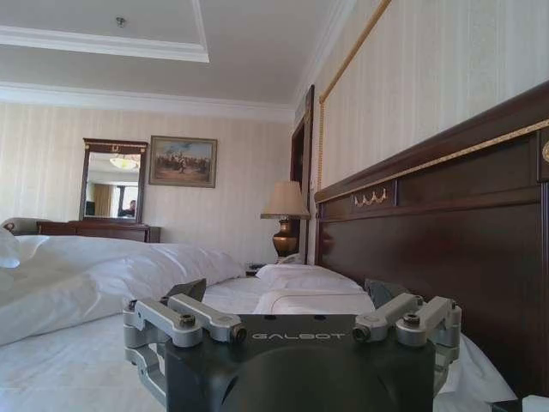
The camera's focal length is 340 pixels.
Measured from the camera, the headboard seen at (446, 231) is 36.6 inches away.
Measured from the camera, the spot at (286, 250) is 110.2 inches away.
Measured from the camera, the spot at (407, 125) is 50.0 inches away.
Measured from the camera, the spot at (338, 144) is 85.9 inches away.
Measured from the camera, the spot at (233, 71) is 133.9 inches away.
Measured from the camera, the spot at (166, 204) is 159.2 inches away.
